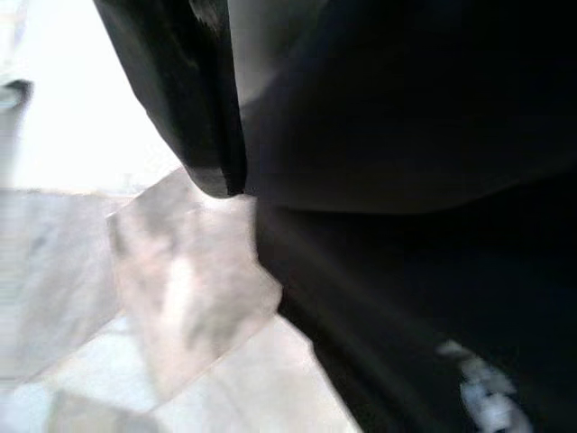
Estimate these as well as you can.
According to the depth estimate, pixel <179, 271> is 611 mm from the camera.
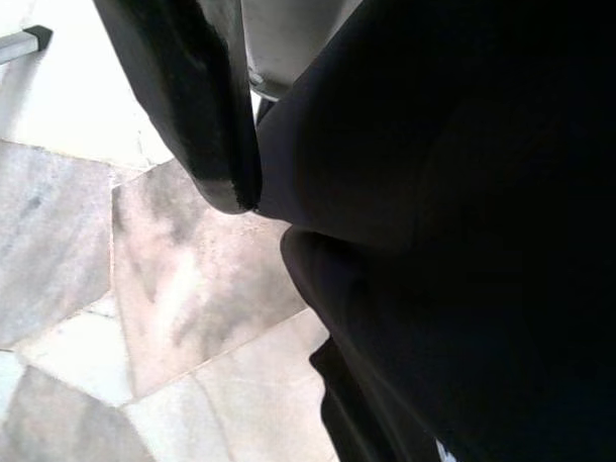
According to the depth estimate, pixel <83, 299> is 638 mm from the camera.
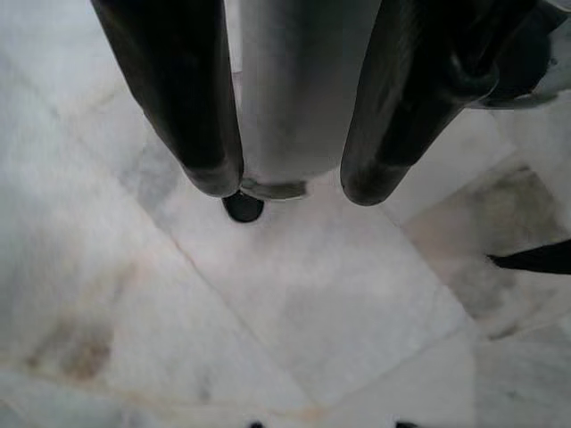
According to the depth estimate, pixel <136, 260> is 558 mm from the camera.
